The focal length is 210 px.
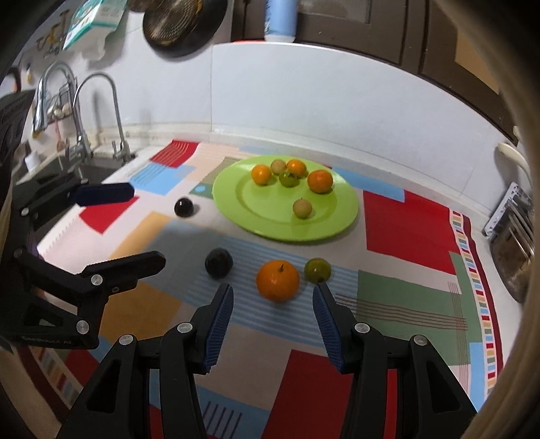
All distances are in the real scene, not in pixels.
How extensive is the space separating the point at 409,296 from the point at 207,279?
234mm

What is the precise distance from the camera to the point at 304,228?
25.1 centimetres

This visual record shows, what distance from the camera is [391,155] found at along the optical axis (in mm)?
336

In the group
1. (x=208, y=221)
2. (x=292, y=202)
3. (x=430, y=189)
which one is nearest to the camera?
(x=208, y=221)

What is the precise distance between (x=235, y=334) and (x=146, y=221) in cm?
19.8

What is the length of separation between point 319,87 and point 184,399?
409mm

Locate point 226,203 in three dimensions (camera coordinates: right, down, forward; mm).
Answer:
(-62, -39, 269)

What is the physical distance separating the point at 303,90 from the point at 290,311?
35.2 centimetres

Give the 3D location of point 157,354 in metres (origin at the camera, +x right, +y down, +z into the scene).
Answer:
(-0.044, 0.047, 0.060)

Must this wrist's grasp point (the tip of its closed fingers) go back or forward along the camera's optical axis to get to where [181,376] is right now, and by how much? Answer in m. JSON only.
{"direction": "back", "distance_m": 0.081}

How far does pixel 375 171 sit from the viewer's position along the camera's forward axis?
354 mm

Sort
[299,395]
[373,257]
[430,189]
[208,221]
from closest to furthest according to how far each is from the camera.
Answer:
[299,395] < [373,257] < [208,221] < [430,189]

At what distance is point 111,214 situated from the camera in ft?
0.84

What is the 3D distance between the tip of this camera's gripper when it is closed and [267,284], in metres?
0.04

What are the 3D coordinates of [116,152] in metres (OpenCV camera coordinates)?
(-0.381, -0.194, 0.374)

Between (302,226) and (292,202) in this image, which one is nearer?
(302,226)

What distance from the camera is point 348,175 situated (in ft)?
1.20

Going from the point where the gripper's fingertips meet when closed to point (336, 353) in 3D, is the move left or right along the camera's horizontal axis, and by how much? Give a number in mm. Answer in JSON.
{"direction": "right", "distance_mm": 25}

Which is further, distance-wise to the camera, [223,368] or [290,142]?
[290,142]

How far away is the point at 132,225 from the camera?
0.804 feet

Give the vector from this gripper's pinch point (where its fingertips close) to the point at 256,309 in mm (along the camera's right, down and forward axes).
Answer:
(-17, 36, 56)

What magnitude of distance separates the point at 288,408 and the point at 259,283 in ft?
0.37

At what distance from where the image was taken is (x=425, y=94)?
229 millimetres

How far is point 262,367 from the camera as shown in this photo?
14.6 cm

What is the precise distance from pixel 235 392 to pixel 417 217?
38.0 cm

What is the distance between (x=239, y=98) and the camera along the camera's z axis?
0.35 meters

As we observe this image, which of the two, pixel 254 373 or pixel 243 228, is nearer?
pixel 254 373
